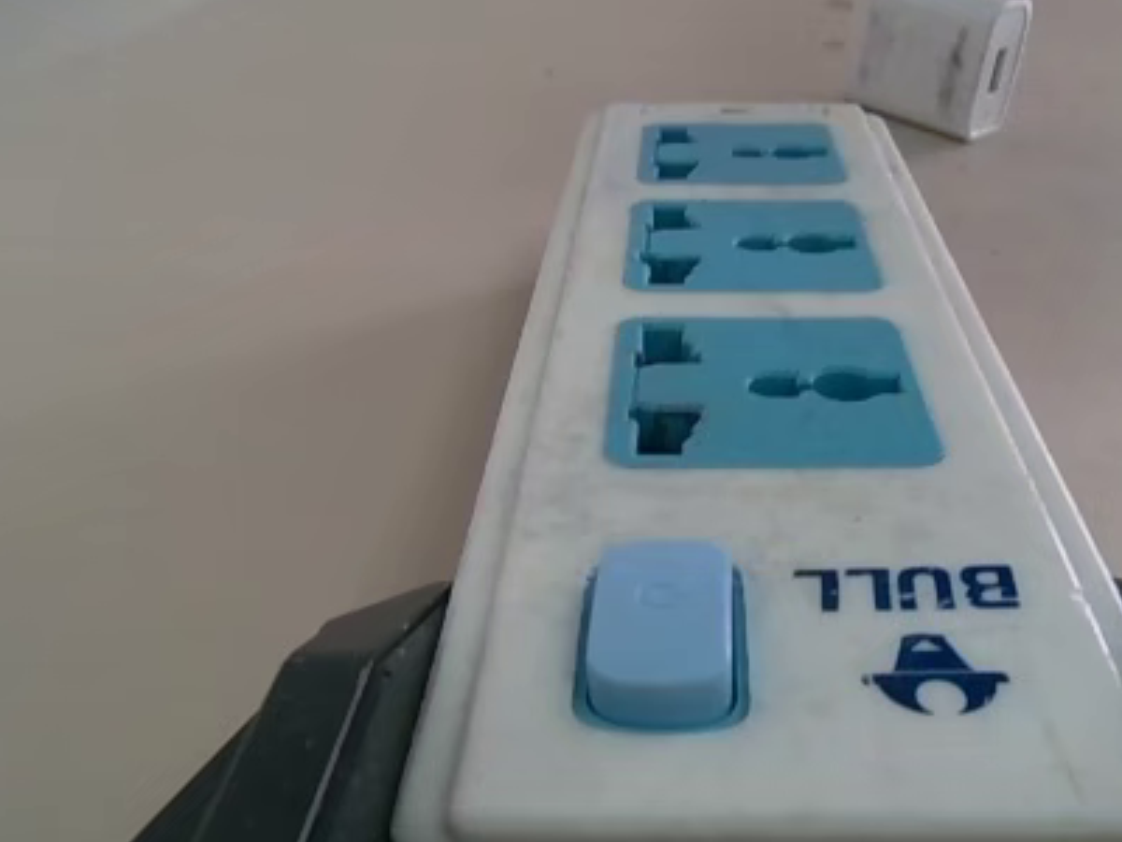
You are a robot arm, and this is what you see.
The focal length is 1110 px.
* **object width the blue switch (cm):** 1.1
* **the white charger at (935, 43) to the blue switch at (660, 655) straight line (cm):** 26.5
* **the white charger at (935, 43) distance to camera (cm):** 29.1
